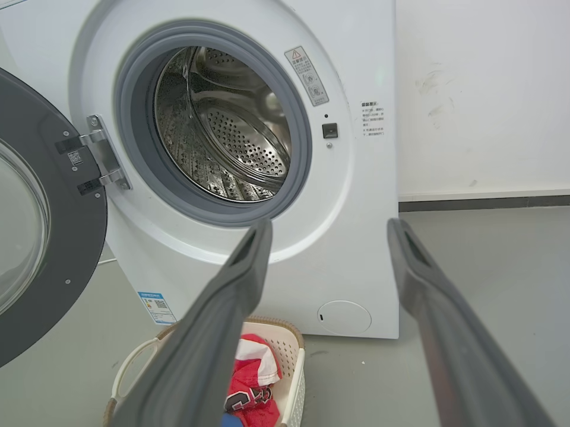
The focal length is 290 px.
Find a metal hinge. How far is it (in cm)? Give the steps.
Position in the image: (95, 140)
Edge pixels: (86, 121), (114, 182)
Span in the image = sqrt((114 - 86)^2 + (182 - 121)^2) = 67 px
Physical span: about 11.5 cm
Depth = focal length * physical span / span in the image = 290 * 11.5 / 67 = 49.8 cm
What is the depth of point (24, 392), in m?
0.655
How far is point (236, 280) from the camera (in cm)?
8.2
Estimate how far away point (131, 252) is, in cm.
62.9
